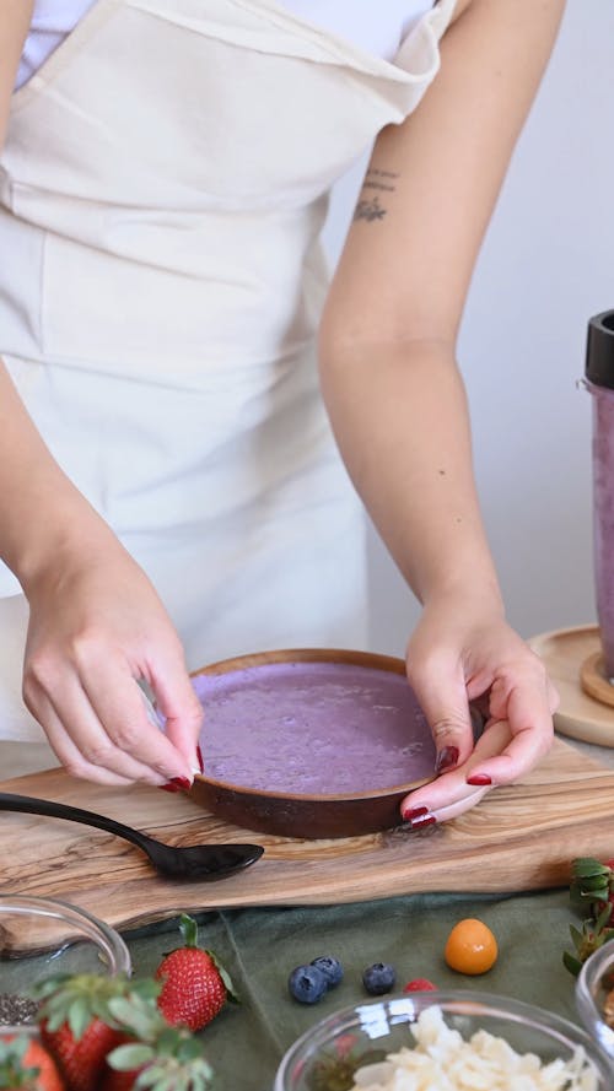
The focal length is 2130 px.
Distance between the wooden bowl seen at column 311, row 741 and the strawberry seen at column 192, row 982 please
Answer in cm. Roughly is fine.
about 24 centimeters
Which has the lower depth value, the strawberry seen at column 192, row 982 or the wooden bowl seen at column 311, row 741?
the strawberry
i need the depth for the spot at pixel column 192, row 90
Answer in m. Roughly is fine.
about 1.34 meters
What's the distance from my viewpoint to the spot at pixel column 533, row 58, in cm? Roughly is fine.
about 148 centimeters
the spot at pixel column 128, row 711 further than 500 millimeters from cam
yes
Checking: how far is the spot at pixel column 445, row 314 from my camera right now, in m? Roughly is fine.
about 1.48 meters
